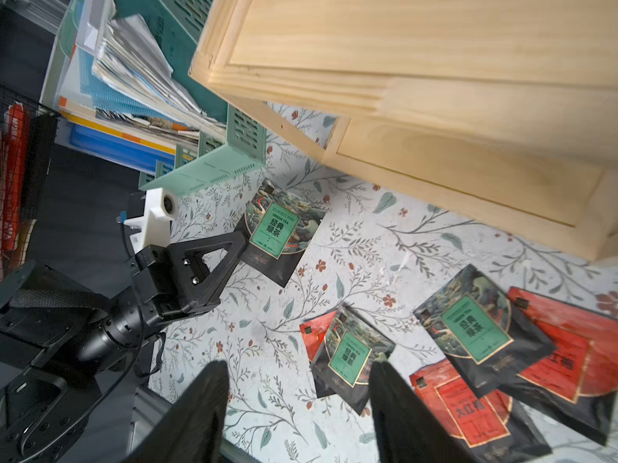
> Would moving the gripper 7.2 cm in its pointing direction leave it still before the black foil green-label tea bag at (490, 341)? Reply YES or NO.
YES
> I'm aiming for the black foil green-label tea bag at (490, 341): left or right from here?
right
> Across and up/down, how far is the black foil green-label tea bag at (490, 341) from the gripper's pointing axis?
right 17.8 cm, down 11.5 cm
